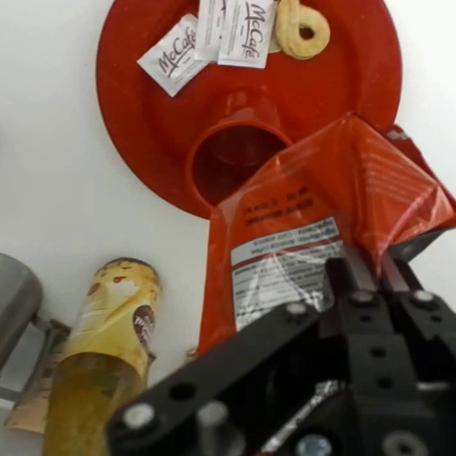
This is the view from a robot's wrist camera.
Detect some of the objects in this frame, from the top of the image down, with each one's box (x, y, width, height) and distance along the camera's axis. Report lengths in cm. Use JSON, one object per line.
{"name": "red plate", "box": [96, 0, 306, 218], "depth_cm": 42.5}
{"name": "white sugar packet", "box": [218, 0, 59, 68], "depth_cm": 37.7}
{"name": "white sugar packet", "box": [137, 14, 72, 83], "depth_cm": 39.0}
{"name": "red plastic cup", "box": [186, 91, 106, 120], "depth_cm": 42.6}
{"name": "yellow glass bottle", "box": [43, 258, 117, 198], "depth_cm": 40.1}

